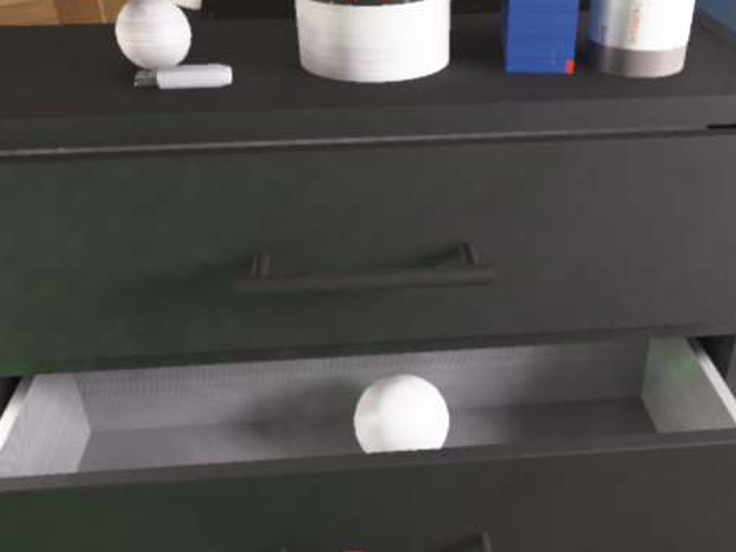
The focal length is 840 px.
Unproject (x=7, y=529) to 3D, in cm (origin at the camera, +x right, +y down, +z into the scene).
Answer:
(-18.6, 13.2, 44.5)

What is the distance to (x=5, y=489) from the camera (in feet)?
1.42

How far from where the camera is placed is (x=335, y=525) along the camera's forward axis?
453mm

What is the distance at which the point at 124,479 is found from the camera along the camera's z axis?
43.4 centimetres

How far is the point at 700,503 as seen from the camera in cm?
45.6

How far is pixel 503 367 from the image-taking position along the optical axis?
634 millimetres

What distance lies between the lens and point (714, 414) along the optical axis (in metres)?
0.51

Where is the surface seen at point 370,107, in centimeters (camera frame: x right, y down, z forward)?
(0.2, -8.6, 43.6)

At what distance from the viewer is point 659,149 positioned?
43.9 cm

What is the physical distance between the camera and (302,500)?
443mm

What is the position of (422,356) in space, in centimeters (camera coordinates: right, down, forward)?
(4.2, 6.0, 62.7)

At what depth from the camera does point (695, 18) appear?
0.57 m
